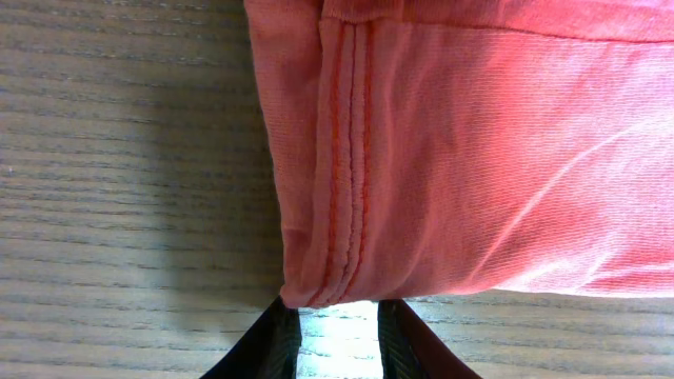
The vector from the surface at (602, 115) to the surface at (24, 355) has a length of 171mm.
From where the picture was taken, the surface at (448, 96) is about 80mm away.
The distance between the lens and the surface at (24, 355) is 97mm.
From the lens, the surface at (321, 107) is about 75mm away.
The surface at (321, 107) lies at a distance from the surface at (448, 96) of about 30mm.
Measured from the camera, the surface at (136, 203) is 88mm away.
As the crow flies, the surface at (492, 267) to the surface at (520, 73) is 49mm.
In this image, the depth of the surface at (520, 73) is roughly 82mm.
